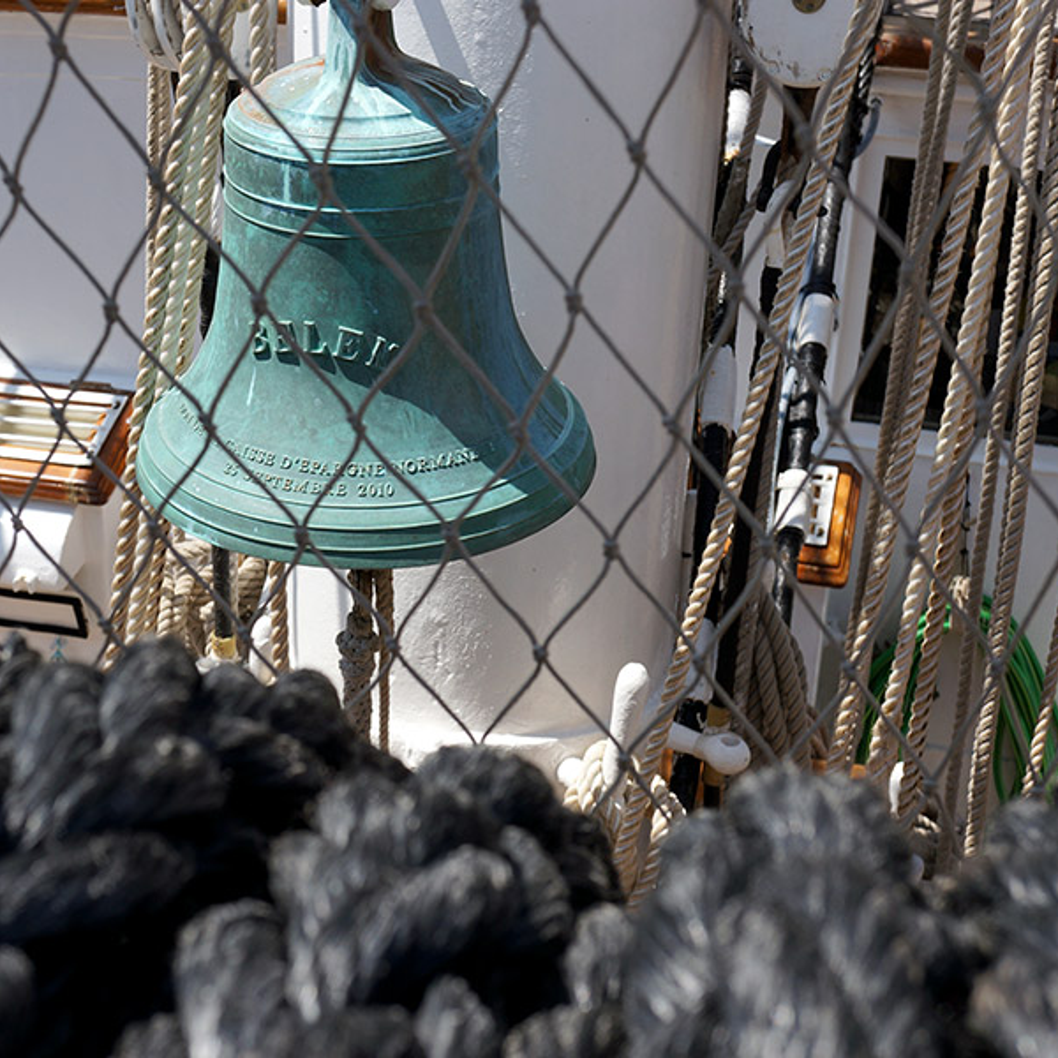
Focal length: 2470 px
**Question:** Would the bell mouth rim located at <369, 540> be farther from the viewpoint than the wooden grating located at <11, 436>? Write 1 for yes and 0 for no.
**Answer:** 0

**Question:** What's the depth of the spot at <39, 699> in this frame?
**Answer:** 4 ft

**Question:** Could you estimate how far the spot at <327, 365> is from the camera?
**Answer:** 7 ft

